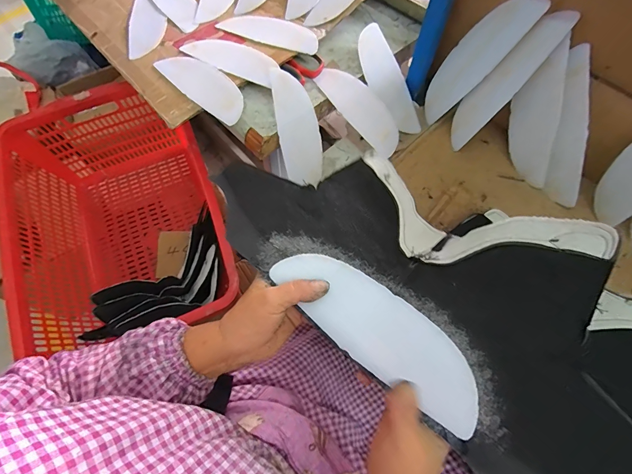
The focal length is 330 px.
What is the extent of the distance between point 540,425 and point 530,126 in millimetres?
442

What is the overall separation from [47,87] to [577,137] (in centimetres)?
147.4

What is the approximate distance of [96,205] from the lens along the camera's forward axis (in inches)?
34.60

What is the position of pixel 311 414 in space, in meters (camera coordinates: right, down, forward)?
(-0.007, 0.242, 0.463)

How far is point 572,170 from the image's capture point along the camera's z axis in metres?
0.49

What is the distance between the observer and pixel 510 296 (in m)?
0.29

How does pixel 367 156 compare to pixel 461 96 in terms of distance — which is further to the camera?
pixel 461 96

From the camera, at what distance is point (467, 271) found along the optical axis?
0.32 metres

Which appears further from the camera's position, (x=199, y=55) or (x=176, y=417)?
(x=199, y=55)

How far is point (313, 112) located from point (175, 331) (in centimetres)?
39.4

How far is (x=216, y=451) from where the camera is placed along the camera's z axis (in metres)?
0.25

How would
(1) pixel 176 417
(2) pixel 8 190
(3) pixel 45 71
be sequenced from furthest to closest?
(3) pixel 45 71
(2) pixel 8 190
(1) pixel 176 417

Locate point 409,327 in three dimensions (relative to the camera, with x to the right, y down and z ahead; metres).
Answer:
(0.082, 0.080, 0.303)

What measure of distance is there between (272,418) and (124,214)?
0.73 m

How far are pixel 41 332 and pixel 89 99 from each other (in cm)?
50.9

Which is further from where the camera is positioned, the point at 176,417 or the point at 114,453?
the point at 176,417

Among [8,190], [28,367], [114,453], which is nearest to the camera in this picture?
[114,453]

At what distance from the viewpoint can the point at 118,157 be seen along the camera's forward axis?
90.1 cm

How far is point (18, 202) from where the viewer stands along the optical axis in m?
0.67

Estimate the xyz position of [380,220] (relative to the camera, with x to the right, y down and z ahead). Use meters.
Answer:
(0.071, -0.018, 0.375)

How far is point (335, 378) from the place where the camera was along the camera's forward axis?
21.40 inches

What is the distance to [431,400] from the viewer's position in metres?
0.27

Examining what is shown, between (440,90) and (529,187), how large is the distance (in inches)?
8.34
